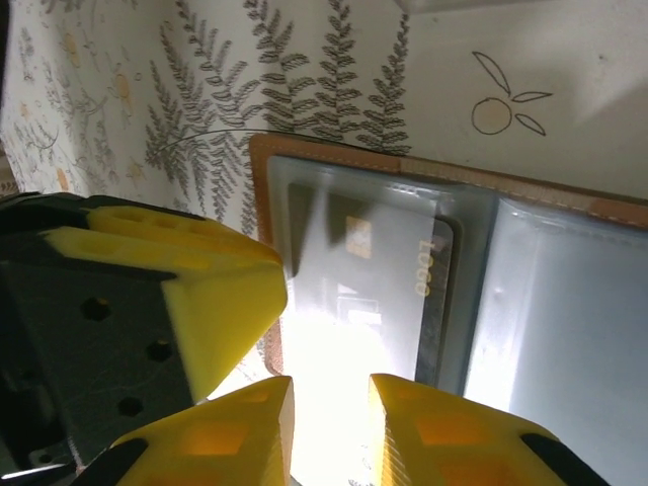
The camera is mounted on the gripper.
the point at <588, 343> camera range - 0.08 m.
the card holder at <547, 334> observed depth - 0.08 m.
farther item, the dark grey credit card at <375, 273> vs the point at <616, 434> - The dark grey credit card at <375, 273>.
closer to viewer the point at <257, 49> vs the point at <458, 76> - The point at <458, 76>.
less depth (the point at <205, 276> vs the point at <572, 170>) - The point at <572, 170>.
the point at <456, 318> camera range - 0.10 m.
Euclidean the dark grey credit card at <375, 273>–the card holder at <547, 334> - 0.04 m.
